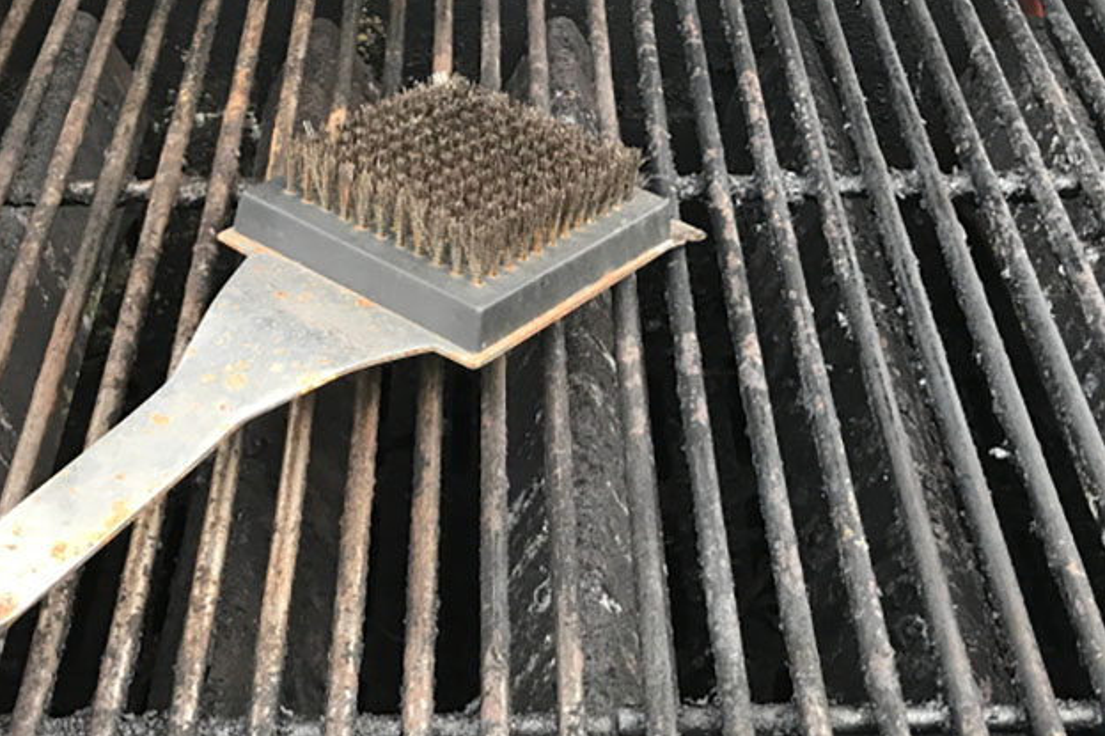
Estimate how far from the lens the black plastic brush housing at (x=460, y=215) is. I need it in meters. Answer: 0.542 m
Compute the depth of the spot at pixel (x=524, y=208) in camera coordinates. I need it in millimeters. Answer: 550 mm
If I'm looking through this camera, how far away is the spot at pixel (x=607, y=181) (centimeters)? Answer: 57.8 cm
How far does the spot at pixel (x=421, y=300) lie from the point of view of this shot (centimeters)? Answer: 54.3 cm
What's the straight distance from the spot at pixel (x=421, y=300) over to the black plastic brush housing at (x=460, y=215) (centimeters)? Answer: 2.7 cm
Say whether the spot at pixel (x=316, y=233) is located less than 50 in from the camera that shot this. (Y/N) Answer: Y
